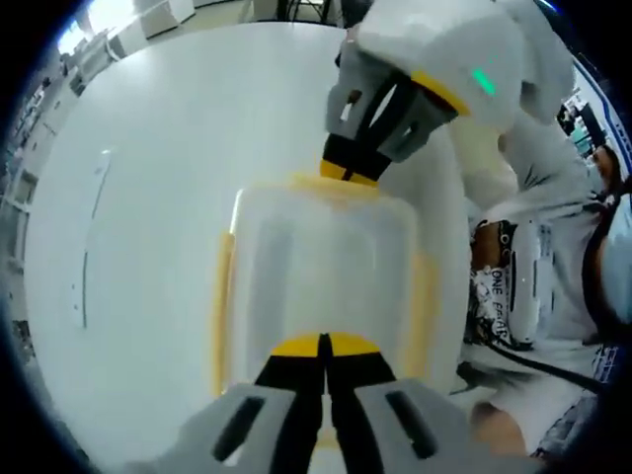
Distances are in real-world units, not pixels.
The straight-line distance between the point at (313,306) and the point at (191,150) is 0.24 meters.
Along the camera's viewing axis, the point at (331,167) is 0.15 meters out.
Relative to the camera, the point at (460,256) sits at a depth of 0.23 meters.
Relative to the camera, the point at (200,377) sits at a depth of 0.16 meters.
